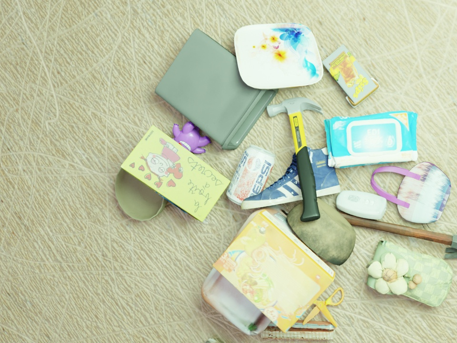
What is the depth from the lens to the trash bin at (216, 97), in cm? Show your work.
Edges: (174, 59), (255, 123)
Actual span parallel to the image plane: about 24.3 cm
Span in the image = sqrt((255 - 174)^2 + (123 - 59)^2) = 103 px
Focal length: about 440 px
Depth = focal length * actual span / span in the image = 440 * 24.3 / 103 = 103.8 cm
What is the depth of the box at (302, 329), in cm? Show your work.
Edges: (260, 333), (334, 333)
Actual span parallel to the image plane: about 17.8 cm
Span in the image = 334 - 260 = 74 px
Depth = focal length * actual span / span in the image = 440 * 17.8 / 74 = 105.8 cm
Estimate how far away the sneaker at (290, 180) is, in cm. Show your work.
Edges: (240, 204), (340, 185)
Actual span parallel to the image plane: about 22.9 cm
Span in the image = sqrt((340 - 240)^2 + (204 - 185)^2) = 102 px
Depth = focal length * actual span / span in the image = 440 * 22.9 / 102 = 98.8 cm
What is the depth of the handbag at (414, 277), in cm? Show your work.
Edges: (368, 263), (449, 290)
Actual span parallel to the image plane: about 18.6 cm
Span in the image = sqrt((449 - 368)^2 + (290 - 263)^2) = 85 px
Depth = focal length * actual span / span in the image = 440 * 18.6 / 85 = 96.3 cm
